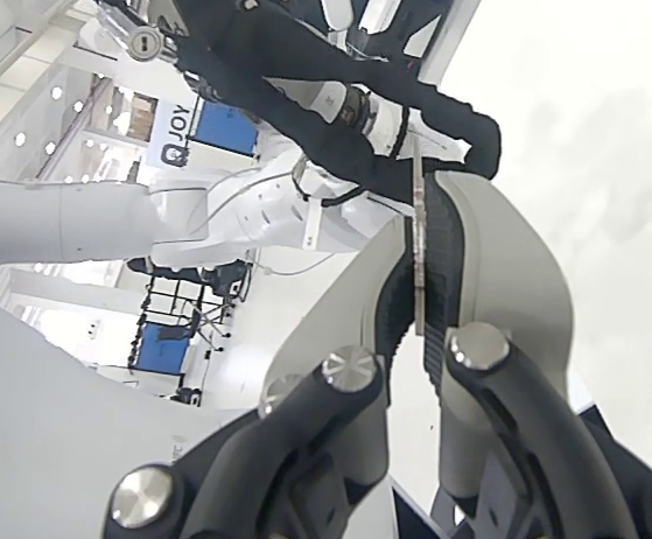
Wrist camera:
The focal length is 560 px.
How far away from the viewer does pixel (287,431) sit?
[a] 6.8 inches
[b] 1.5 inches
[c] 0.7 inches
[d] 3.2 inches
[d] 3.2 inches
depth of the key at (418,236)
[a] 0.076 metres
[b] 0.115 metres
[b] 0.115 metres
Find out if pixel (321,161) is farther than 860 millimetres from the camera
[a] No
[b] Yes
[a] No
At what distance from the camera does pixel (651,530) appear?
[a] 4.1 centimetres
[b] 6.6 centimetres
[b] 6.6 centimetres
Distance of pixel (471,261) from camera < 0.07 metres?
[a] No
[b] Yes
[a] No
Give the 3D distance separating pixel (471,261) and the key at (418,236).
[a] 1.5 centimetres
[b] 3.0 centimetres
[a] 1.5 centimetres
